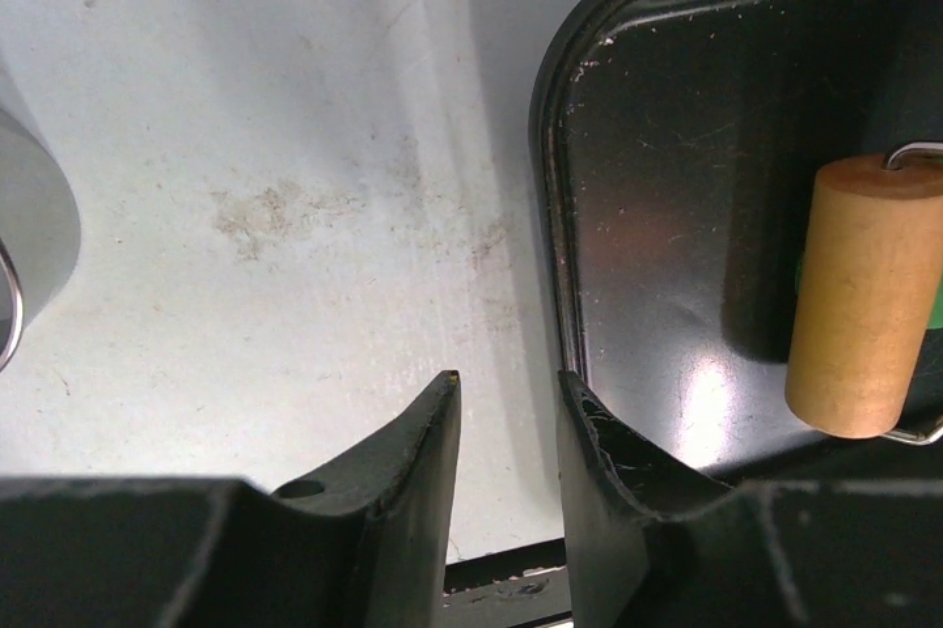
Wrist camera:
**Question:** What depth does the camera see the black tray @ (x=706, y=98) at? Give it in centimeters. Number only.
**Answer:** 17.0

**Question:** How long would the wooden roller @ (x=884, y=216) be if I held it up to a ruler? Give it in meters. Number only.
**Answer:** 0.095

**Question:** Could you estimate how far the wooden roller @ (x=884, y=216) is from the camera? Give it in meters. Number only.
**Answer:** 0.168

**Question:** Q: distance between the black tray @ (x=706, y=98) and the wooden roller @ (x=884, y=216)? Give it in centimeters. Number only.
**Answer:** 6.4

